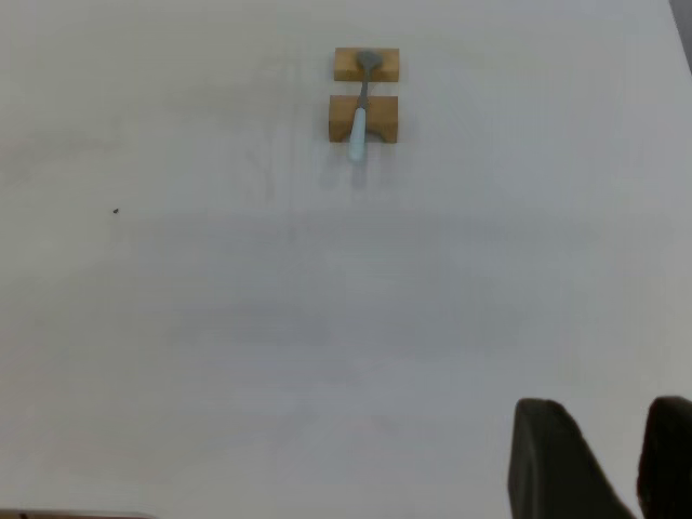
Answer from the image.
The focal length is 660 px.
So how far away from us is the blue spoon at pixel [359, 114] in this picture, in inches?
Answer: Around 22.2 in.
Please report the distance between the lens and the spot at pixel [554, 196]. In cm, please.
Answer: It's roughly 56.0 cm from the lens.
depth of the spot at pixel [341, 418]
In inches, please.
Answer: It's roughly 18.4 in from the lens.
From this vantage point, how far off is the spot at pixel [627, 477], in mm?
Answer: I'd say 445 mm.
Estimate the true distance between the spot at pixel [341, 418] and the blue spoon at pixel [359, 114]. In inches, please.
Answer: I'd say 10.2 in.
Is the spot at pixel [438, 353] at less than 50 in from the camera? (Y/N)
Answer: Y
